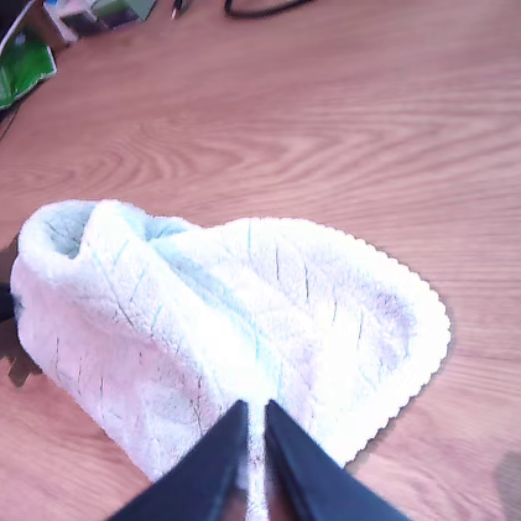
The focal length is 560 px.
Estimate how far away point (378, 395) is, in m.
0.214
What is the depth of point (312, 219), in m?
0.287
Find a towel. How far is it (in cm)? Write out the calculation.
Pixel: (215, 335)
Edges: (149, 478), (267, 218)
Size in pixels = sqrt((267 - 149)^2 + (478 - 218)^2) = 286 px
Actual size ≈ 13.2 cm
Distance from the camera = focal length * actual size / size in pixels = 560 * 13.2 / 286 = 25.8 cm
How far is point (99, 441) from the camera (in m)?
0.301
